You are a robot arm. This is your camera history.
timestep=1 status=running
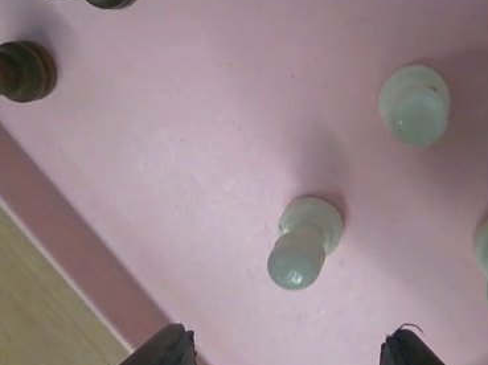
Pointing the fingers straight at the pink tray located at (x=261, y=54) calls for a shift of 0.3 in to the left and 1.7 in up.
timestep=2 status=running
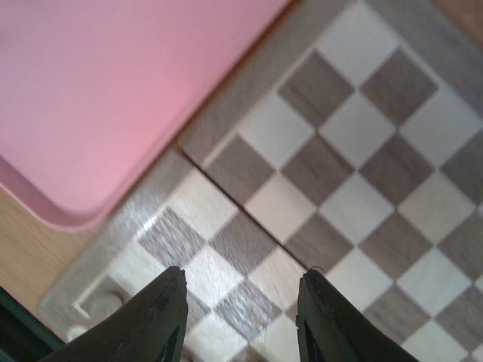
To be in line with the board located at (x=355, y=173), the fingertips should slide 2.3 in to the right.
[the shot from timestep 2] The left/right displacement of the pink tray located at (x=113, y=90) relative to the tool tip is 3.4 in to the left.
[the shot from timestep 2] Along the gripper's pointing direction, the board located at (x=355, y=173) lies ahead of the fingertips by 3.0 in.
